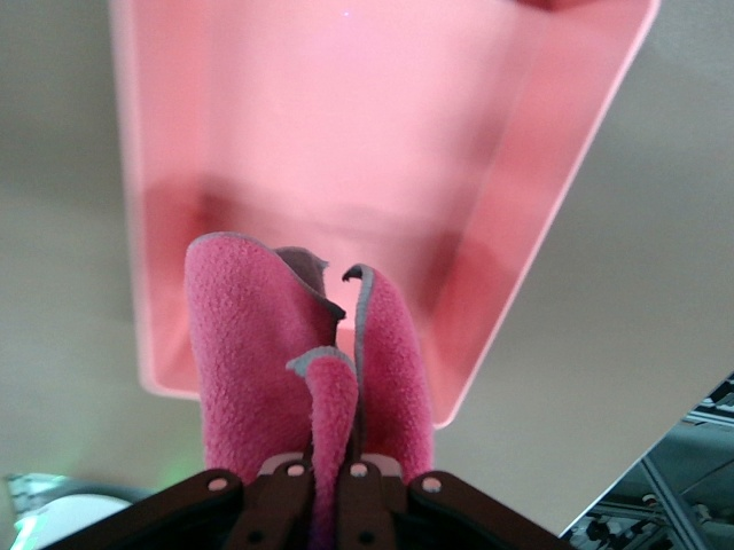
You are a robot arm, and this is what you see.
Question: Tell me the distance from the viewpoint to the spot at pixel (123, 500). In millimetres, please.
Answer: 581 mm

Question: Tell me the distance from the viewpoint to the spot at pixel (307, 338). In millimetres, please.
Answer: 183 mm

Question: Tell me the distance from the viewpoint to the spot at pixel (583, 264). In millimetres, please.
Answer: 399 mm

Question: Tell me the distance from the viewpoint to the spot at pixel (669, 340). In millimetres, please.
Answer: 453 mm

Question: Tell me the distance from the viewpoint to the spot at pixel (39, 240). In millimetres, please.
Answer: 369 mm

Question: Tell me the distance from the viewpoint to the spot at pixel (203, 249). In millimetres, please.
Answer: 188 mm

